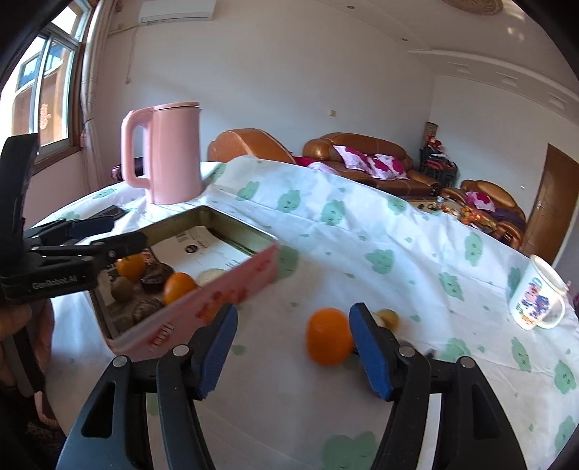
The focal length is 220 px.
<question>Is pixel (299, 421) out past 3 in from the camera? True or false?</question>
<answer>true</answer>
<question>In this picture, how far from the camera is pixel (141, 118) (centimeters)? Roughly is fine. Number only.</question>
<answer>29</answer>
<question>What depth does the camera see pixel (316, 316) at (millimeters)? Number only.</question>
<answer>167</answer>
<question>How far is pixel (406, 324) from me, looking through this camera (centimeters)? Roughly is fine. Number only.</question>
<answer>21</answer>
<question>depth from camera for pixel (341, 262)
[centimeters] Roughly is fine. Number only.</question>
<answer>30</answer>
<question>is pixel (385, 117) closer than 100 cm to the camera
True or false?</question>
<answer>false</answer>
